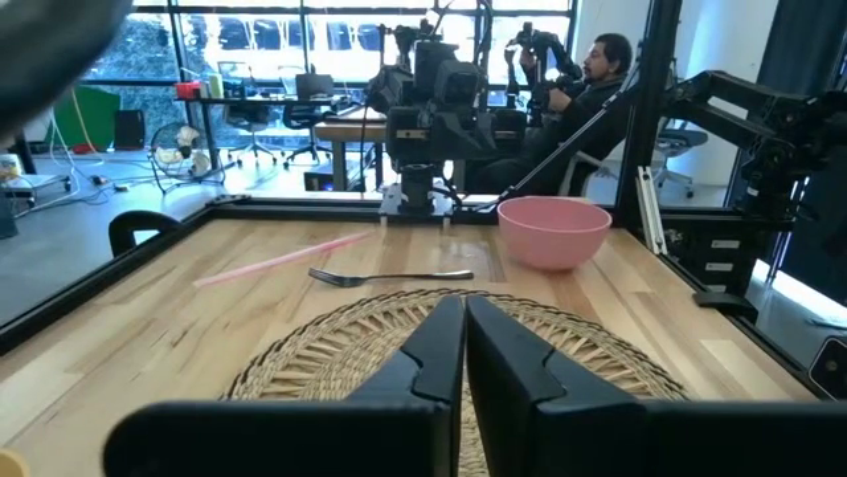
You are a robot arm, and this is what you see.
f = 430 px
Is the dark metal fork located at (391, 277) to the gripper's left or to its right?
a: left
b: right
a: left
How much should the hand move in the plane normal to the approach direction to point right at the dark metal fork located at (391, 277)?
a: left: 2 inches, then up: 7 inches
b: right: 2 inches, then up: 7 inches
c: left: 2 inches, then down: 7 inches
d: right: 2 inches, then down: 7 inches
c: left: 2 inches, then down: 7 inches
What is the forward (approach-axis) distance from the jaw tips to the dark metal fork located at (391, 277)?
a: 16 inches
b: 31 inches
a: 16 inches
